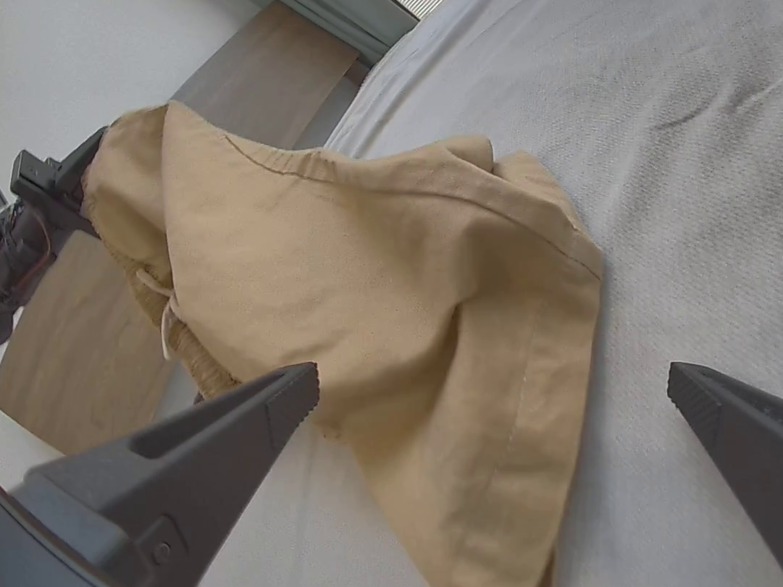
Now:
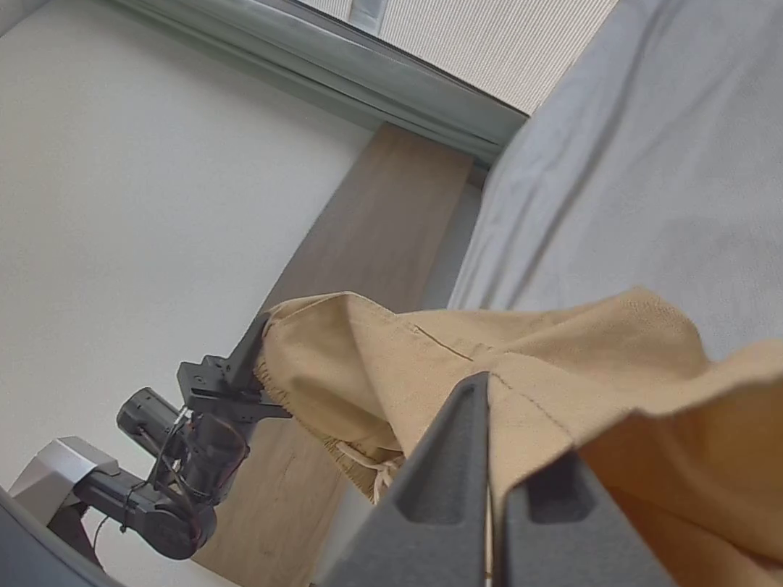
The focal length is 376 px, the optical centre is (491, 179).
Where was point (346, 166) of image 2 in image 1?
[226, 36]
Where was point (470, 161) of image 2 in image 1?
[354, 55]
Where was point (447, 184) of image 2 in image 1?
[325, 73]
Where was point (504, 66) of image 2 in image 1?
out of view
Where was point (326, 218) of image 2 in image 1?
[196, 84]
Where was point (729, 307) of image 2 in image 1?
[494, 142]
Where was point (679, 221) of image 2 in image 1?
[486, 82]
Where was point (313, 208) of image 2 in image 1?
[186, 74]
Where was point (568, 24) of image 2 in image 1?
out of view
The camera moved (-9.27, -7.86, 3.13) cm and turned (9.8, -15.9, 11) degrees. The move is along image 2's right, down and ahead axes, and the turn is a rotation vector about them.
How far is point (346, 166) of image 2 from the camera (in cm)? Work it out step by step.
Match in image 1: (226, 36)
Lens distortion: too large to triangulate
Depth by eye ~ 135.1 cm
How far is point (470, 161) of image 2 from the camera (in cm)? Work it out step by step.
Match in image 1: (354, 55)
Lens distortion: too large to triangulate
Depth by eye ~ 147.7 cm
